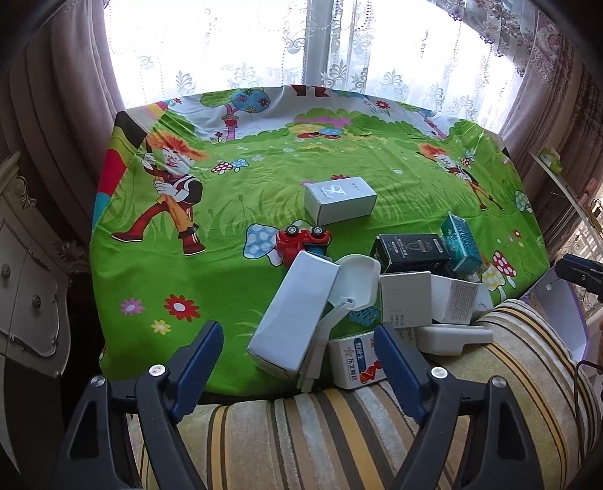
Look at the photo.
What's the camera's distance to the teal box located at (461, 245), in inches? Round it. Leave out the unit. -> 8
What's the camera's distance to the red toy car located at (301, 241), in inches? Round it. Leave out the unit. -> 9
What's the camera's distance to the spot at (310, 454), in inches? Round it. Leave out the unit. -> 4
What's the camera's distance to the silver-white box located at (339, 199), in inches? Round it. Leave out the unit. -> 10
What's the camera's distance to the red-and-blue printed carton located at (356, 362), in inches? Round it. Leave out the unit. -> 6
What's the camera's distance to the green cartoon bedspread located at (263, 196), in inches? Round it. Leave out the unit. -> 12
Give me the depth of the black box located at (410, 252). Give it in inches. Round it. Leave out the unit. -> 9
